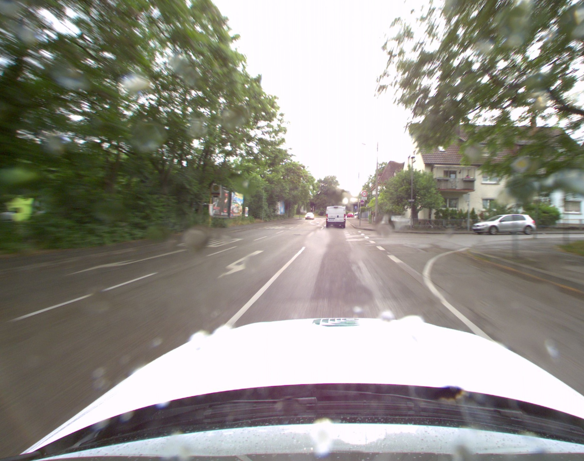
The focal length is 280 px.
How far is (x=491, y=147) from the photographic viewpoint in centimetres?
1355

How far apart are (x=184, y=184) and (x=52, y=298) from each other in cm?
1165

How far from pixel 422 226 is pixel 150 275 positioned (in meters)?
24.6

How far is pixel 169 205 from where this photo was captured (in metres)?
17.7

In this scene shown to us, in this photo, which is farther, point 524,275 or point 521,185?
point 521,185

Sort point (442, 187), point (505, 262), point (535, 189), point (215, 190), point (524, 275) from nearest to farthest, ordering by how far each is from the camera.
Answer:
point (524, 275), point (505, 262), point (535, 189), point (215, 190), point (442, 187)

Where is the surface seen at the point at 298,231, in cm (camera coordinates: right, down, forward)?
(76, 7, 2477)

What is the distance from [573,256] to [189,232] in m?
18.9

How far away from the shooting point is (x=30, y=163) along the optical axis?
11.5 meters

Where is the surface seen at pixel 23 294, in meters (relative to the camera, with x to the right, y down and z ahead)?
(-4.97, 1.15, 6.25)

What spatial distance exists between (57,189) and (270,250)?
27.0 feet

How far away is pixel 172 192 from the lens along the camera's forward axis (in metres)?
18.4

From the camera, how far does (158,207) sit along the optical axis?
51.5ft

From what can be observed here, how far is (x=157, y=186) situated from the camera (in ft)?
59.0

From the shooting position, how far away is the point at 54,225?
11.6m

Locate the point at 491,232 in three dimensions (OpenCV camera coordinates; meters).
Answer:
(13.96, 0.16, 18.14)

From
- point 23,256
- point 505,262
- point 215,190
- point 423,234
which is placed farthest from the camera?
point 215,190

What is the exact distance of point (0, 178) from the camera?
9.27 metres

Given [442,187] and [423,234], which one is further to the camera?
[442,187]

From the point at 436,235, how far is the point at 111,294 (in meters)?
19.1

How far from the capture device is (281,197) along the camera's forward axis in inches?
1786

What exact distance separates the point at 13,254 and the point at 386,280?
10.6 m

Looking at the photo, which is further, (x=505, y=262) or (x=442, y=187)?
(x=442, y=187)
